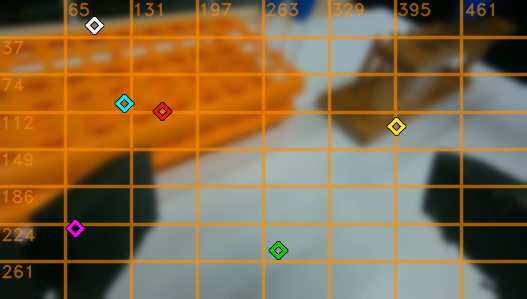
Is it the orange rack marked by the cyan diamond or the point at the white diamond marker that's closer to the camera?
The orange rack marked by the cyan diamond
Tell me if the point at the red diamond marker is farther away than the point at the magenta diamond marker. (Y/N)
Y
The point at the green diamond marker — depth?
6.9 inches
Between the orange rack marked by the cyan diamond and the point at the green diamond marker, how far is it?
5.3 inches
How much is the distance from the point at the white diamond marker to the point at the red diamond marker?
10.5 inches
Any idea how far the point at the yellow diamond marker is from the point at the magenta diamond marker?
11.3 inches
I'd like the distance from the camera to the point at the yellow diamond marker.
11.0 inches
